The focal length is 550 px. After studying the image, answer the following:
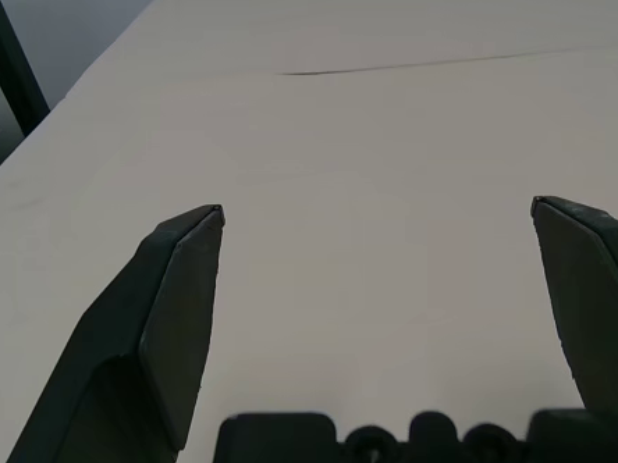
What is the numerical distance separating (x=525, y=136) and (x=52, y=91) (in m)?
1.202

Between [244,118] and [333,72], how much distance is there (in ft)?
0.299

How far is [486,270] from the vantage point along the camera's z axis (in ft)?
0.759

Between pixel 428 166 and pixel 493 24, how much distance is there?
234mm

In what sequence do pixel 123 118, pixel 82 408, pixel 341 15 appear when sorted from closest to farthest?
pixel 82 408, pixel 123 118, pixel 341 15

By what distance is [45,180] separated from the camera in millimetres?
342

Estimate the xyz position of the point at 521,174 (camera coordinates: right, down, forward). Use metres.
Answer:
(0.112, -0.030, 0.282)

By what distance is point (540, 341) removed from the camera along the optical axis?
0.199m

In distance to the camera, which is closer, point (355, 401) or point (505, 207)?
point (355, 401)

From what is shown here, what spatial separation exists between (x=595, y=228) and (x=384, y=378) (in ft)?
0.387

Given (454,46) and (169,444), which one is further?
(454,46)

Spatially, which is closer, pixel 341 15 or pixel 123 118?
pixel 123 118

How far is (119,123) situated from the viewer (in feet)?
1.291

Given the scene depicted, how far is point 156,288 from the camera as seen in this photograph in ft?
0.292

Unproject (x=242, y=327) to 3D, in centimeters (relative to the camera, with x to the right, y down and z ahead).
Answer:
(-2.6, 3.8, 22.4)

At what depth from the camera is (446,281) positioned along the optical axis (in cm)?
22.9

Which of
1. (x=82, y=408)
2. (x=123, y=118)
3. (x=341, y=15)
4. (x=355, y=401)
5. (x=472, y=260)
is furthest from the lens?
(x=341, y=15)

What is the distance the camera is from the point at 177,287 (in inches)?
3.80

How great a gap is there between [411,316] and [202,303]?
125mm

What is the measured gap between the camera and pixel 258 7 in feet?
1.913

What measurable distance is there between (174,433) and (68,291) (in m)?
0.185

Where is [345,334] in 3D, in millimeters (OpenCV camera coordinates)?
(15, 40, 215)

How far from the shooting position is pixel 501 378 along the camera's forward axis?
189 mm
